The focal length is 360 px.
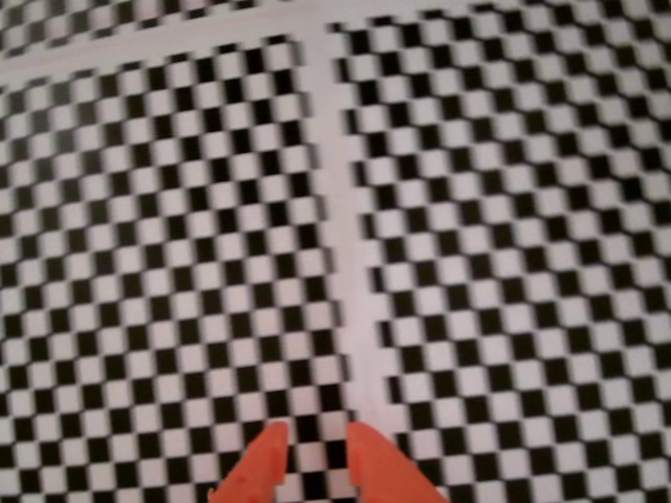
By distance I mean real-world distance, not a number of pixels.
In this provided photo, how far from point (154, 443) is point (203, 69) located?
8.6 cm

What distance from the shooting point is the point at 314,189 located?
83 mm

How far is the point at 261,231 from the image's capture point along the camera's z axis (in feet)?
0.272

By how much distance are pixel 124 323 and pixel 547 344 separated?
9.6 centimetres

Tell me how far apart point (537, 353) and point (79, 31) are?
0.128 m

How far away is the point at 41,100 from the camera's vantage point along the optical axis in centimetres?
8.3

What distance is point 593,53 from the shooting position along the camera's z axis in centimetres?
8.3

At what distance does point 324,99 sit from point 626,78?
70 millimetres

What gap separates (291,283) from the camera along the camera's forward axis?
8.3cm

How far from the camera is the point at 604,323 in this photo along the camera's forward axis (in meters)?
0.082

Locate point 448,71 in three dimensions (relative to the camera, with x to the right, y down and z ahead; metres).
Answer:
(0.026, -0.042, 0.083)

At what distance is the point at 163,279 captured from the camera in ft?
0.272

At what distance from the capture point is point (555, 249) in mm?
82

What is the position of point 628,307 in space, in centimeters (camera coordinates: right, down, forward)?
(6.7, 1.2, 8.2)

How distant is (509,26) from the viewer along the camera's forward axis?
0.083m

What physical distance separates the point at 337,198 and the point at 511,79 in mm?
48

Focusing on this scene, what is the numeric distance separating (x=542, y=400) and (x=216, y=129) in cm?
9.6

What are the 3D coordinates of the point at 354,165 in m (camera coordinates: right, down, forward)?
(0.005, -0.021, 0.083)
